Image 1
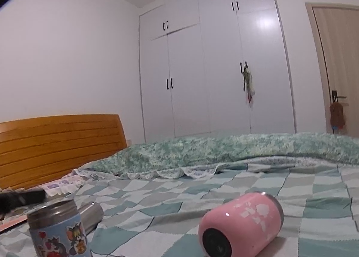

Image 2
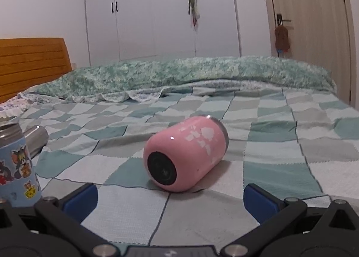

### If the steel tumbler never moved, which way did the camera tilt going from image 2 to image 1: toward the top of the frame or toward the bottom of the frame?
toward the top of the frame

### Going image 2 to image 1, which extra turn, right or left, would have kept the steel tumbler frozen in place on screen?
right

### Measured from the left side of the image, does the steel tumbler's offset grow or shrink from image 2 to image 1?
grow

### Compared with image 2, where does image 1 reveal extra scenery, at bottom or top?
top

